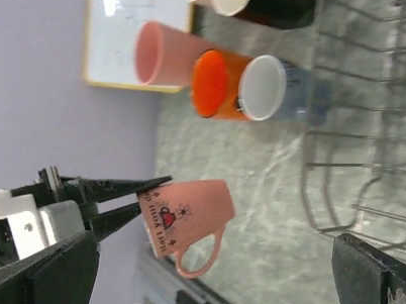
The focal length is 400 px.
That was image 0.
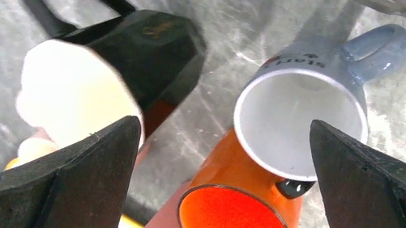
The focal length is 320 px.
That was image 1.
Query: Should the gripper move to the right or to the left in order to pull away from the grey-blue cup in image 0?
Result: left
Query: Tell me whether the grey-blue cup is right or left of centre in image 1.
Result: right
